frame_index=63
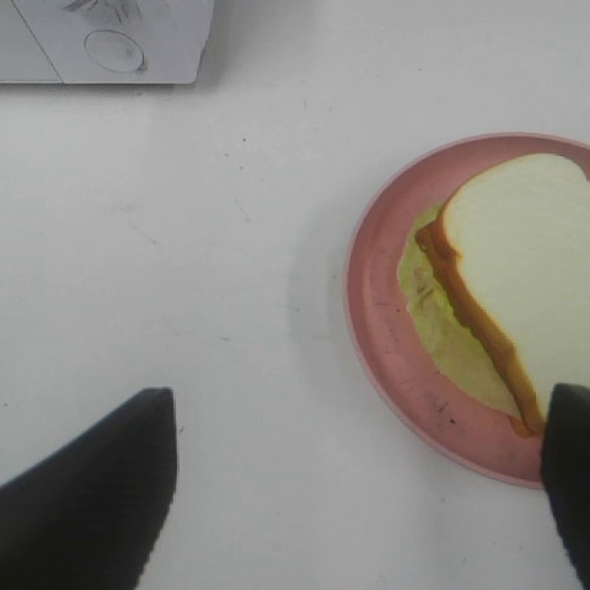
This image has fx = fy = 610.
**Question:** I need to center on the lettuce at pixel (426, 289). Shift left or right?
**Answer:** Pretty sure it's right.

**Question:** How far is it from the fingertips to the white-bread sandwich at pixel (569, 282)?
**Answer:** The fingertips are 21.8 centimeters from the white-bread sandwich at pixel (569, 282).

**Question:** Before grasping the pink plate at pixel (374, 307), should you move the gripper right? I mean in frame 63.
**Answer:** Yes.

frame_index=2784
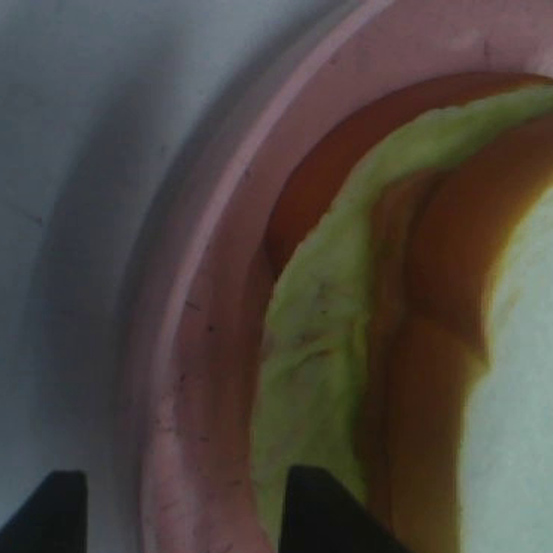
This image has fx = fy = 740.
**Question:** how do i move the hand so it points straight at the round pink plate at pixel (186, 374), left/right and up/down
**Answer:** 0.1 centimeters to the right and 0.4 centimeters up, roughly.

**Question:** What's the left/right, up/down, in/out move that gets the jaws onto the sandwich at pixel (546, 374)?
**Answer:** Head 7.8 centimeters to the right, 0.6 centimeters up and 4.3 centimeters forward.

